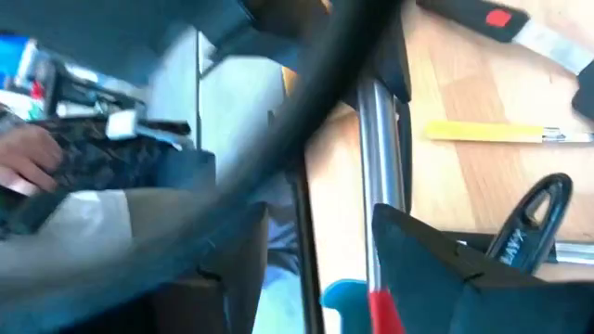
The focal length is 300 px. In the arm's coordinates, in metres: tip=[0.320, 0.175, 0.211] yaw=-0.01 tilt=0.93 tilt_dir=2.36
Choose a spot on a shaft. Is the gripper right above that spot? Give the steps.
Shaft: at (376, 158)
Going straight down, the gripper lands at: (483, 227)
Offset right in the image ≈ 0.011 m (as if seen from straight overhead; perspective puts the point's pixel left of the landing spot)
Offset up in the image ≈ 0.023 m
Image right, in the arm's axes = (cos(yaw), sin(yaw)) = (cos(-0.01), sin(-0.01)) = (1.000, -0.010)
Image up, in the arm's axes = (-sin(yaw), cos(yaw)) = (0.010, 1.000)
Move = offset right × image right + offset up × image up = 0.011 × (1.000, -0.010) + 0.023 × (0.010, 1.000) = (0.011, 0.023) m
Goal = tip + move = (0.320, 0.175) + (0.011, 0.023) = (0.331, 0.198) m
Distance to move = √(0.011² + 0.023²) = 0.025 m
Lined up (within 0.02 m)? 0.025 ≥ 0.02, so no
